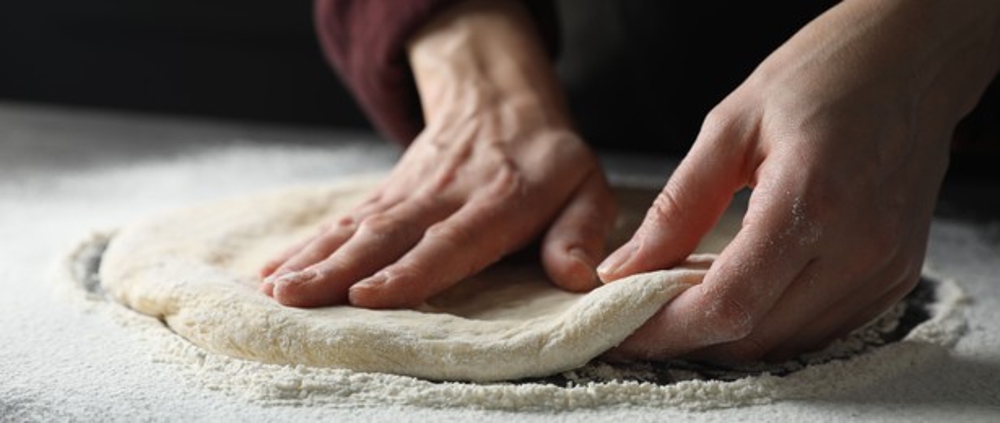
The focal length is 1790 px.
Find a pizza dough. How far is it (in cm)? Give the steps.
Pixel: (368, 340)
Edges: (104, 267), (695, 282)
Size in the image = √((695 − 104)² + (282 − 267)²) = 591 px
Real size ≈ 24.0 cm
Depth = focal length × real size / size in the image = 1790 × 24.0 / 591 = 72.7 cm
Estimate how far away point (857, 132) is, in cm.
69.7
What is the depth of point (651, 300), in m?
0.69
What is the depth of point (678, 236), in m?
0.71
